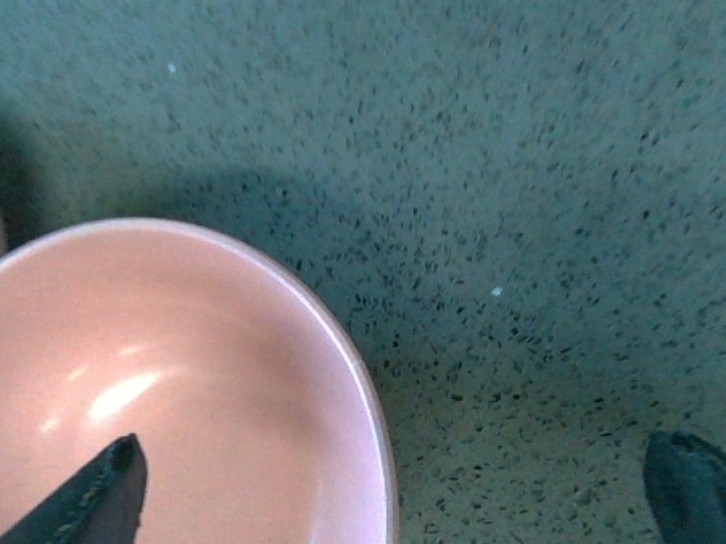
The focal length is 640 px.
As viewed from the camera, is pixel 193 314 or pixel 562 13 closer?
pixel 193 314

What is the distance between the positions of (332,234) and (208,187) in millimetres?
48

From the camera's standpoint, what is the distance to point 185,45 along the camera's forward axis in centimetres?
23.5

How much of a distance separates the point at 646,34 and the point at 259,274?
14.2cm

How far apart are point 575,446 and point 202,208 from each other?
0.14m

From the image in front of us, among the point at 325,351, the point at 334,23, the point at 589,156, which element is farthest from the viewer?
the point at 334,23

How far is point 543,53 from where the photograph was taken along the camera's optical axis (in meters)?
0.21

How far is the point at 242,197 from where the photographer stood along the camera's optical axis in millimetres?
216

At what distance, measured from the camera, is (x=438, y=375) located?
0.620 feet

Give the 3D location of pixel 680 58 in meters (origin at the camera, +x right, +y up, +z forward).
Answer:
(0.094, 0.063, 0.199)

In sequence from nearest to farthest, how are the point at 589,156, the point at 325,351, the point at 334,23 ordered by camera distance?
the point at 325,351
the point at 589,156
the point at 334,23

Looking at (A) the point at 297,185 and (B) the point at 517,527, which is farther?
(A) the point at 297,185

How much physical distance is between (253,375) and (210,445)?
2.6 centimetres

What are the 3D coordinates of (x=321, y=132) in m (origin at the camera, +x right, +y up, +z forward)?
(-0.014, 0.046, 0.216)

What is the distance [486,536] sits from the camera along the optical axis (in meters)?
0.17

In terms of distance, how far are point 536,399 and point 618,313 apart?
0.110 feet

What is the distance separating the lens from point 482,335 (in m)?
0.19

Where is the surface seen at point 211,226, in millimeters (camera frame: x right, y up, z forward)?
(-51, 15, 215)

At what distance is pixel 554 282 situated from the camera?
0.19 metres

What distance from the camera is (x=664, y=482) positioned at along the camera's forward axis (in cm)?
9.7

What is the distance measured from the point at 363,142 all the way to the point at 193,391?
0.10m

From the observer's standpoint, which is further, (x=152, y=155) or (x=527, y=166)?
(x=152, y=155)

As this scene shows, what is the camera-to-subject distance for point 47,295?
17.2cm
